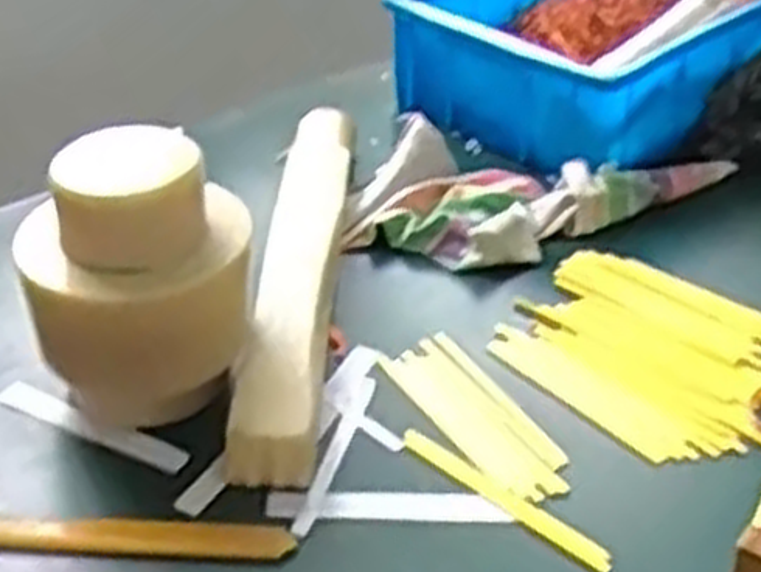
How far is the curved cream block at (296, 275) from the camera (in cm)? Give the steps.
Endpoints: (315, 108), (266, 487)
Real span ≈ 21.7 cm
Span in pixels = √((315 - 266)² + (487 - 108)²) = 382 px
Focal length ≈ 1230 px
Distance = focal length · real span / span in pixels = 1230 · 21.7 / 382 = 69.9 cm
